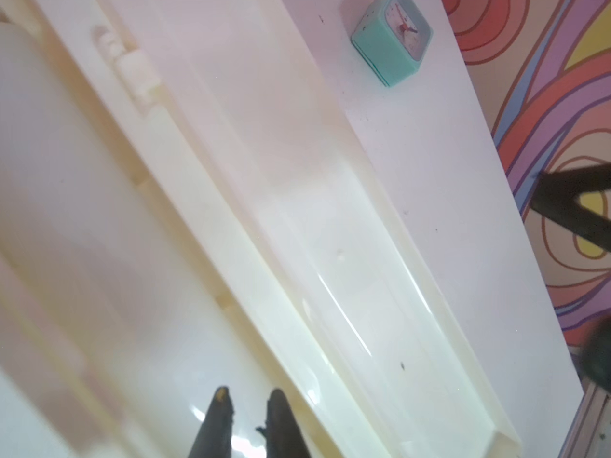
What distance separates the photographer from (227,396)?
0.306ft

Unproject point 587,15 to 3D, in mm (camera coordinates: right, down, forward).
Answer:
(281, -206, 388)

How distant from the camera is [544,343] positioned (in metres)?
0.45

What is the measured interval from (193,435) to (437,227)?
0.28 metres

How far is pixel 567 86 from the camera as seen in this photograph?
421 millimetres

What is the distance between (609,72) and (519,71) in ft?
0.25

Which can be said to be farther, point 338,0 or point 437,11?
point 437,11

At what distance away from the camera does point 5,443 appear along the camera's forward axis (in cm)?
12.4

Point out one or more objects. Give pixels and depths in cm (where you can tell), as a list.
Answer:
- glossy white plastic wrap roll (7, 166)
- small teal clock (393, 34): 29.0 cm

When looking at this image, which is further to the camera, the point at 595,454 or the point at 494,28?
the point at 595,454

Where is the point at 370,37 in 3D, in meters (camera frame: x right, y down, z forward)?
(0.053, -0.156, 0.294)

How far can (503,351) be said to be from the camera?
0.40 meters

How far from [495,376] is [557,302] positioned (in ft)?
0.73

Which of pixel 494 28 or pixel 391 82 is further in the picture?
pixel 494 28

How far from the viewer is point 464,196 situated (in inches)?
15.11

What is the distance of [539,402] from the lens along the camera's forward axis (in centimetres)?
43.0

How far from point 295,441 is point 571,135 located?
0.50 metres

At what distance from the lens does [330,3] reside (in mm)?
289
